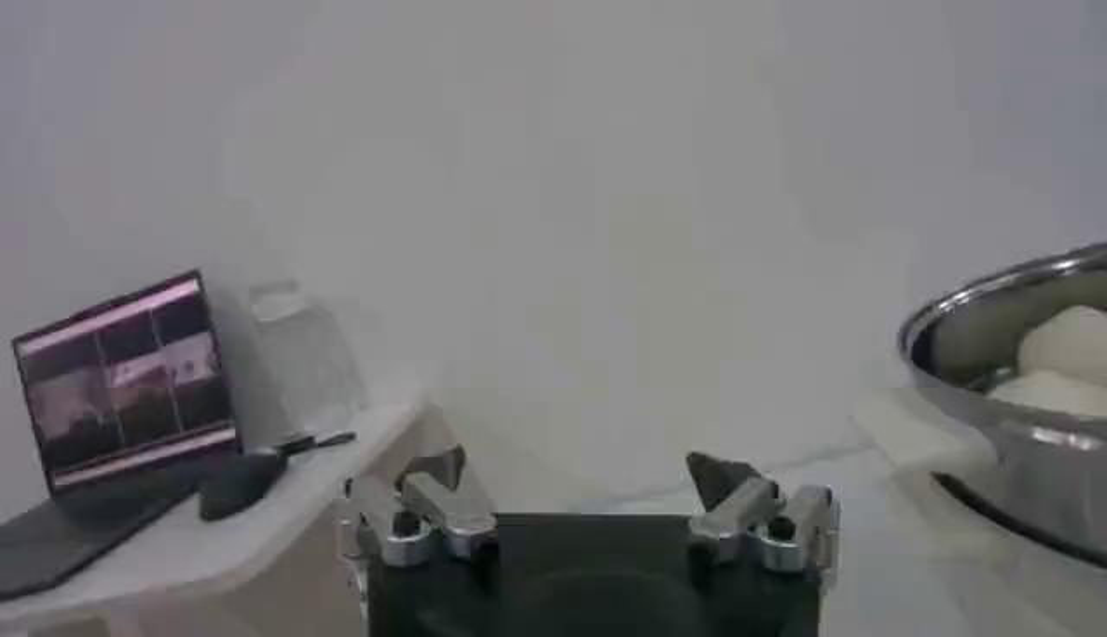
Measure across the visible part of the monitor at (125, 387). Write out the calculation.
True size: about 24.1 cm
Edge pixels: (105, 303), (144, 466)
Size in pixels = sqrt((144 - 105)^2 + (466 - 303)^2) = 168 px
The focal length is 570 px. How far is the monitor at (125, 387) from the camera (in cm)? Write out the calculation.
Depth = focal length * true size / size in pixels = 570 * 24.1 / 168 = 81.8 cm
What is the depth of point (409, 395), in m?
0.775
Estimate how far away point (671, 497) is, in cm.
70.7
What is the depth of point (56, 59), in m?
0.767
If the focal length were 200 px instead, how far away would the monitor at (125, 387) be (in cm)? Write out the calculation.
Depth = focal length * true size / size in pixels = 200 * 24.1 / 168 = 28.7 cm
